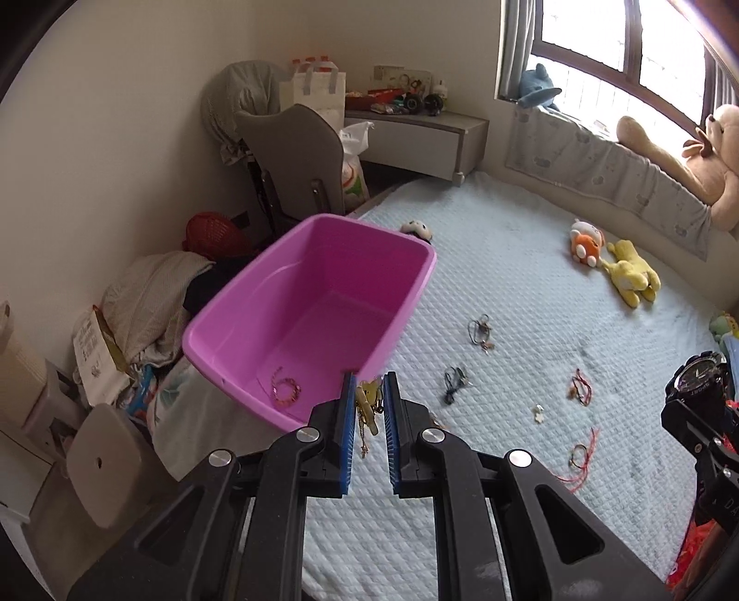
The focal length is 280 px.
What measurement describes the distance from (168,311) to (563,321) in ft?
3.79

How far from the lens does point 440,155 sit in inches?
32.75

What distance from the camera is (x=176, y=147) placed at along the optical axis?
0.84 m

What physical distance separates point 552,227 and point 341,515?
1.07 meters

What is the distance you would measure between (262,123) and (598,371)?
1107 millimetres

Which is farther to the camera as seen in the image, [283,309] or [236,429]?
[283,309]

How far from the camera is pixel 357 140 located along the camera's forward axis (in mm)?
777

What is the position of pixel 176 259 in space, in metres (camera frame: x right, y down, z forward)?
(-0.705, -0.182, 0.849)

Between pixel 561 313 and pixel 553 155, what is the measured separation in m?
0.80

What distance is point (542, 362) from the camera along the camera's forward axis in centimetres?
50.0

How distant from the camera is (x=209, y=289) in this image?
2.510 feet

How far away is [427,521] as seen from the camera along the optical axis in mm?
325

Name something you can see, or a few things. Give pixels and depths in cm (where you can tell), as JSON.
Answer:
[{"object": "purple bin", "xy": [259, 278], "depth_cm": 43.1}, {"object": "chair", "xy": [296, 153], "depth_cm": 75.9}, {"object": "stool", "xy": [109, 463]}, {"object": "yellow charm", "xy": [368, 405], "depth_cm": 11.6}, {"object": "pale blue quilt", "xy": [531, 278], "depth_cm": 66.6}, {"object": "pink bracelet", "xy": [285, 387]}]

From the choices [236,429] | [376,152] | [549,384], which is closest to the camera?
[236,429]

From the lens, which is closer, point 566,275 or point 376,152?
point 566,275

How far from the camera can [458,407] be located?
45.1 cm

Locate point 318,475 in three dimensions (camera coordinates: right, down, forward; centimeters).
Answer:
(-1.3, 4.3, 6.4)

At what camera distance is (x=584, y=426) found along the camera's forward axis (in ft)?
1.31
